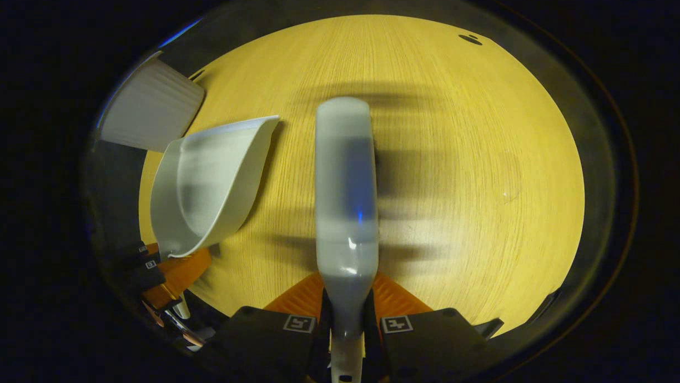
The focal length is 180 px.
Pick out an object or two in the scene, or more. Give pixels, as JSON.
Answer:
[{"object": "broom", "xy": [344, 187]}]

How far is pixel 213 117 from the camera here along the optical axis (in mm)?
200

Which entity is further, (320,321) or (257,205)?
(257,205)

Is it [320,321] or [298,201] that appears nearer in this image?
[320,321]

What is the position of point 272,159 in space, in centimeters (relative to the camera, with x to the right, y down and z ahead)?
(-6.6, -3.6, 16.4)

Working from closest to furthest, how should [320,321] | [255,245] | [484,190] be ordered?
[320,321], [484,190], [255,245]

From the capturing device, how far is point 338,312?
0.09m

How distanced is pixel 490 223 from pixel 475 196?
0.108ft

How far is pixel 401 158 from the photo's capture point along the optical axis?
0.446 feet

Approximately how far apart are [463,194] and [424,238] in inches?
2.07

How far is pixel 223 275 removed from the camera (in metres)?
0.17

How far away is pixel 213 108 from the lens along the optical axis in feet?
0.67

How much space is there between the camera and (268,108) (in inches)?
6.85

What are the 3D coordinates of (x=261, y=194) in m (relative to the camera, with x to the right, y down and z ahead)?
(-0.078, 0.003, 0.162)

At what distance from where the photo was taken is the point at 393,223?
0.435 ft

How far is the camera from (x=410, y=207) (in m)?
0.13

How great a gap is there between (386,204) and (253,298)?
191 mm
